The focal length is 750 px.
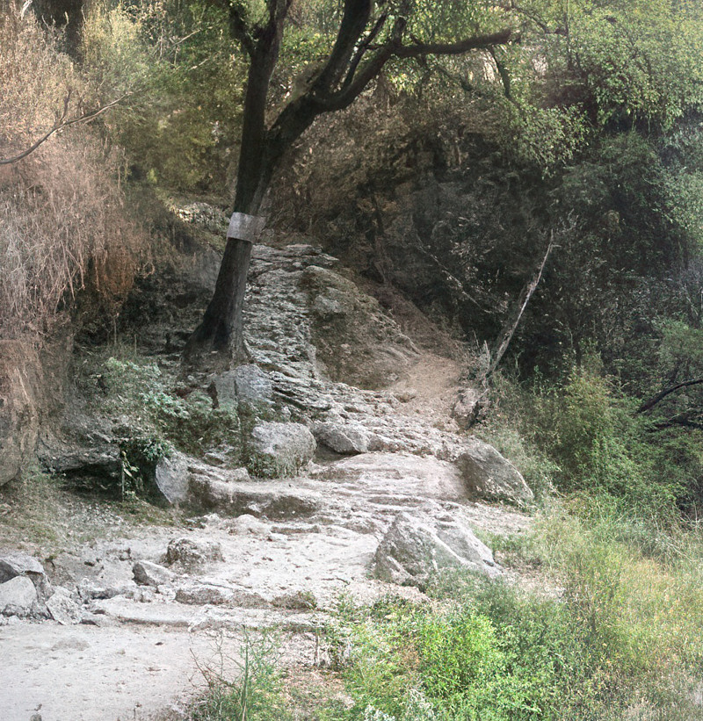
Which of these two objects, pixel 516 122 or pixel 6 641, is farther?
pixel 516 122

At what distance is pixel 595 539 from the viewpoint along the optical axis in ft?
20.4

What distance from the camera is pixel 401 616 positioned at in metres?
4.09

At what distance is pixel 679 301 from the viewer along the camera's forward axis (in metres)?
11.6

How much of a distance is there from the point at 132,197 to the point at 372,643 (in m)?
8.11

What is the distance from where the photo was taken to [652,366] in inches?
430

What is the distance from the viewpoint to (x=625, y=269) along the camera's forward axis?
12.1 metres

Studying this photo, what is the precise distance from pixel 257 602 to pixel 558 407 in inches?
260

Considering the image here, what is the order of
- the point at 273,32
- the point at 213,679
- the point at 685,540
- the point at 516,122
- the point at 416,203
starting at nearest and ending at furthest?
the point at 213,679 < the point at 685,540 < the point at 273,32 < the point at 516,122 < the point at 416,203

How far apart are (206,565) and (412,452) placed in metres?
4.54

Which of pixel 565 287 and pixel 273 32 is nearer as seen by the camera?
pixel 273 32

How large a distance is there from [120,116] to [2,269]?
5.02 metres

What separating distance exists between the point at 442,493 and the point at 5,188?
542 centimetres

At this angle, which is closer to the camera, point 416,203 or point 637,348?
point 637,348

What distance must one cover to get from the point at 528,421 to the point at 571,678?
679 centimetres

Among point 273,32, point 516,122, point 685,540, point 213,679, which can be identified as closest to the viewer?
point 213,679

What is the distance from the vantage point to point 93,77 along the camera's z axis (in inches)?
342

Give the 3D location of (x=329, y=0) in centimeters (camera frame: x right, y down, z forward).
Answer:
(-33, -545, 1130)

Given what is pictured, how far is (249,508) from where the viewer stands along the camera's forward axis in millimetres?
7352

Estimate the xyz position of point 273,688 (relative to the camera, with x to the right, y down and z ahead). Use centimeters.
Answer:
(-35, 148, 337)

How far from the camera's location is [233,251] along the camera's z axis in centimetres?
980

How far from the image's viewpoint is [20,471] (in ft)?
21.1

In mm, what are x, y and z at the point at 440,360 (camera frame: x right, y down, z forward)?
(1526, 0, 12797)
